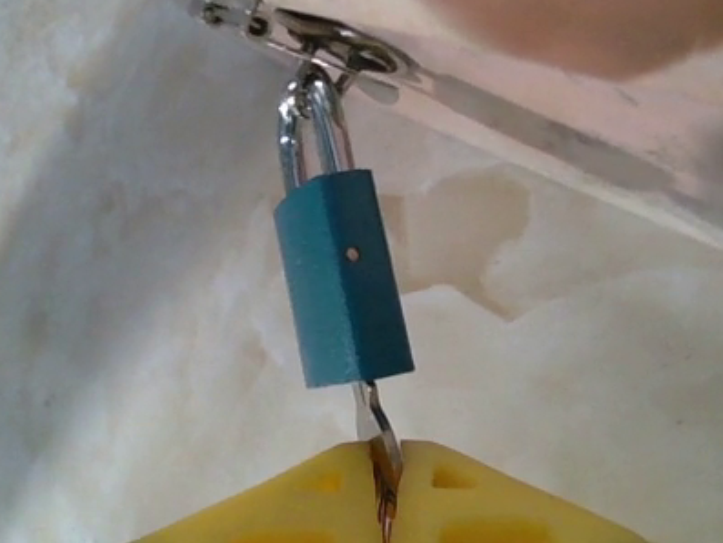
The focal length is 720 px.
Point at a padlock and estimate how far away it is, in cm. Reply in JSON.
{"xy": [330, 230], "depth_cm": 8.6}
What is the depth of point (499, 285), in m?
0.130
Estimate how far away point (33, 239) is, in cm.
28.1
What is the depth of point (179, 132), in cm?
23.0
